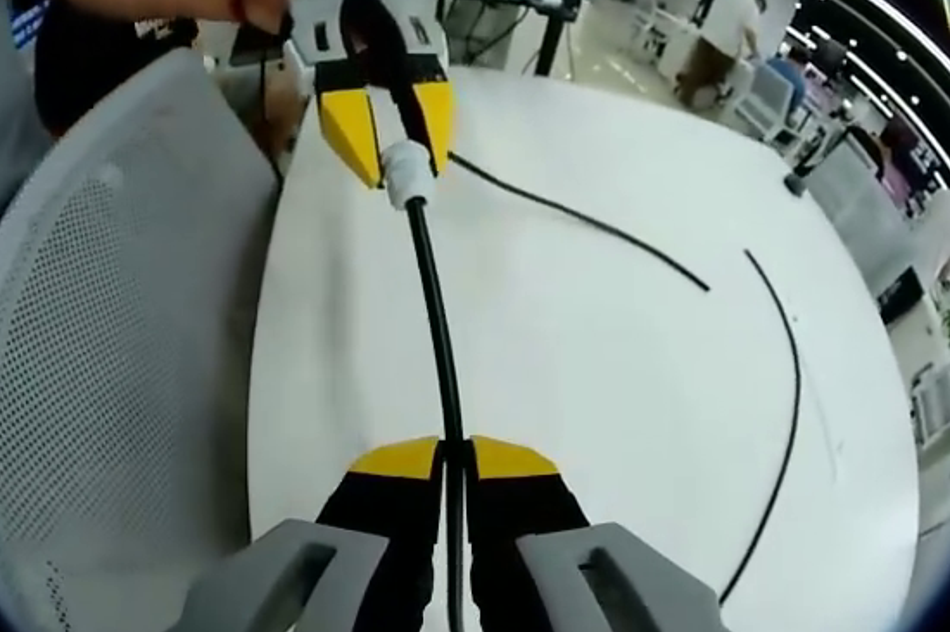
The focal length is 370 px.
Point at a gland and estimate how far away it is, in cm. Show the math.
Position in the image: (403, 173)
Edge pixels: (384, 179), (429, 169)
Size in the image = √((429 − 384)² + (179 − 169)²) = 46 px
Real size ≈ 1.9 cm
Distance = focal length × real size ÷ size in the image = 370 × 1.9 ÷ 46 = 15.3 cm
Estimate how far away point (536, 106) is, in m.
0.486
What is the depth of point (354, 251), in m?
0.285
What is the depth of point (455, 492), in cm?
10.7
